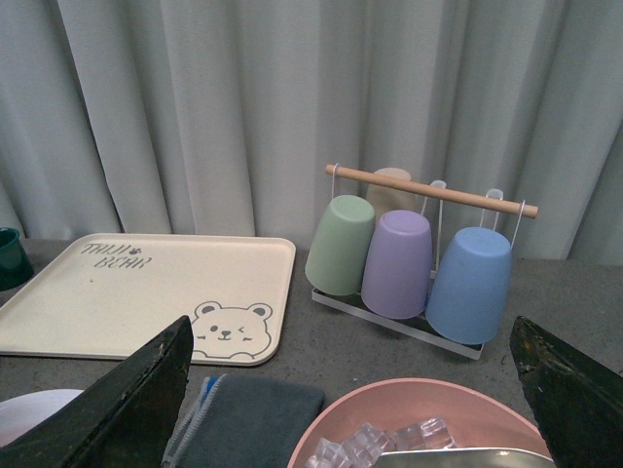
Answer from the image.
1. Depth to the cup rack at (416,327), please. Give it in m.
0.476 meters
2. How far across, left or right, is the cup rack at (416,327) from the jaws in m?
0.119 meters to the right
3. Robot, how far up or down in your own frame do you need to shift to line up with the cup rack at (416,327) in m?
0.262 meters down
